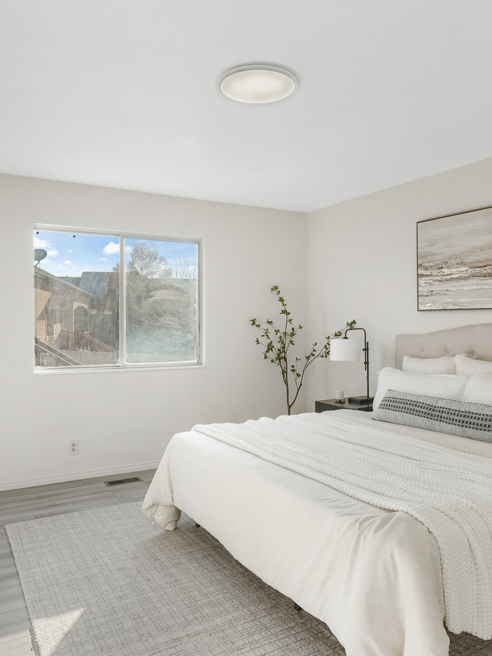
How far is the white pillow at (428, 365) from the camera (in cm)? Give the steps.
Edges: (401, 365), (455, 365)
Real span ≈ 40.1 cm
Span in pixels = 455 − 401 = 54 px
Focal length ≈ 550 px
Distance from the camera = focal length × real span ÷ span in pixels = 550 × 40.1 ÷ 54 = 408.4 cm
